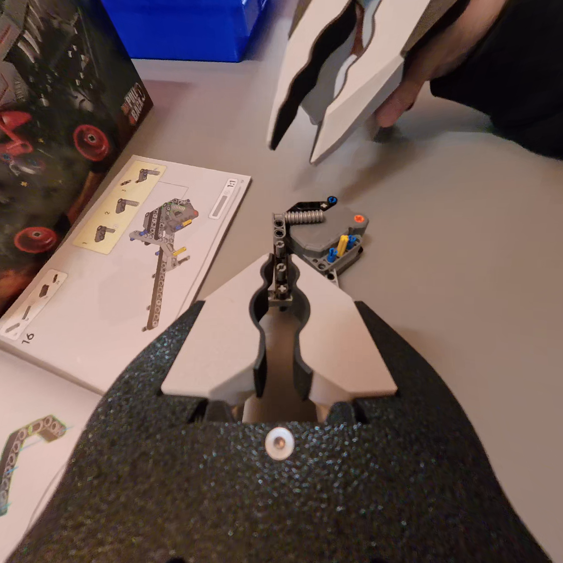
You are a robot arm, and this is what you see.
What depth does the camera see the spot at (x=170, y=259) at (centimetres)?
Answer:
roughly 18.5 centimetres
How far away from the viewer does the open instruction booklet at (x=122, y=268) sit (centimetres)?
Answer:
roughly 18.5 centimetres
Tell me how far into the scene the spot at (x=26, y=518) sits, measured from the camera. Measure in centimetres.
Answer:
roughly 10.8 centimetres
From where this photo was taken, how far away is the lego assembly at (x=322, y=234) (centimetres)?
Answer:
roughly 14.6 centimetres
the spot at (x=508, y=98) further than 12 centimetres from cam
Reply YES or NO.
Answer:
YES
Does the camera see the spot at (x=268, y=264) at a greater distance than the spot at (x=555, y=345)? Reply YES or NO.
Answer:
NO
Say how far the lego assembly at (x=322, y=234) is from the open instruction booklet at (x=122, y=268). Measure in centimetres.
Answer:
roughly 15.6 centimetres
